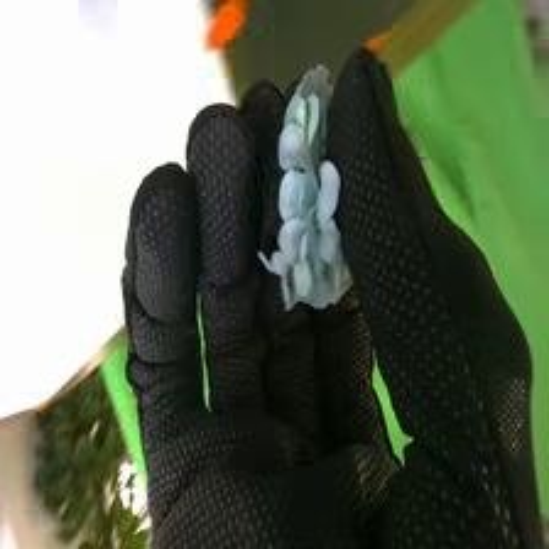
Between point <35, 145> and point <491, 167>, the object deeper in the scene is point <491, 167>.
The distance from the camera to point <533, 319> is 113.3 centimeters.
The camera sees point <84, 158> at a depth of 13.0 centimeters.
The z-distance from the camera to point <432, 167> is 114.0 centimeters.
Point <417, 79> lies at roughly 113.8 centimeters from the camera.
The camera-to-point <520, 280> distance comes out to 113.3 centimeters.
